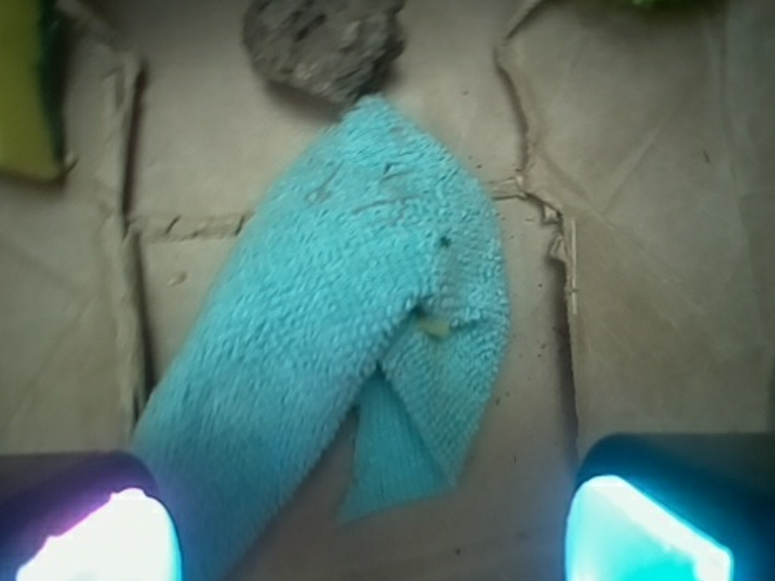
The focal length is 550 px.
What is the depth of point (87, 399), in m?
0.13
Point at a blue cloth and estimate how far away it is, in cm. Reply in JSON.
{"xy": [357, 296], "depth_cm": 10.5}
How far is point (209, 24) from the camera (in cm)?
13.1
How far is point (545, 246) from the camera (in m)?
0.14
